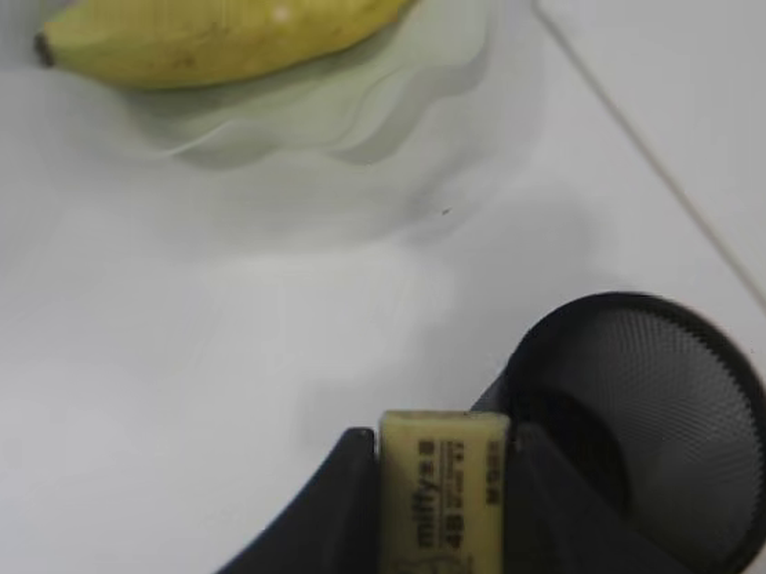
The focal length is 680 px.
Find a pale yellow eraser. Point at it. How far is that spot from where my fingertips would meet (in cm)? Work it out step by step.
Where the fingertips would meet: at (438, 447), depth ≈ 12.1 cm
Pale yellow eraser: at (439, 512), depth ≈ 11.1 cm
Ahead = object depth - fingertip depth = 11.1 - 12.1 = -1.0 cm
Right of the fingertips ≈ 0.0 cm
Down from the fingertips ≈ 0.8 cm
Distance = sqrt(ahead^2 + right^2 + down^2) = sqrt((-1.0)^2 + 0.0^2 + 0.8^2) = 1.3 cm
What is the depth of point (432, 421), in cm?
11.1
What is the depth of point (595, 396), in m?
0.26
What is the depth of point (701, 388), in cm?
21.4
